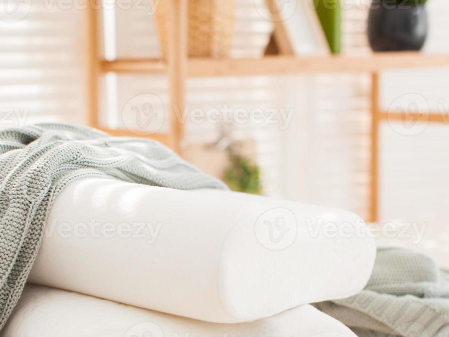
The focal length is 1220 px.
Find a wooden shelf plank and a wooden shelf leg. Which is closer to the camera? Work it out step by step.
Wooden shelf plank: at (292, 64), depth ≈ 297.7 cm
Wooden shelf leg: at (374, 149), depth ≈ 376.9 cm
Comparison: 297.7 < 376.9
Answer: wooden shelf plank
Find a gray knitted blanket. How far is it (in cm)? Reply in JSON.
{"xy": [430, 306], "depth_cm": 170.2}
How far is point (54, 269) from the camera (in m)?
1.54
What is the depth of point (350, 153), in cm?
379.2
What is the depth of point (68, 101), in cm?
314.2
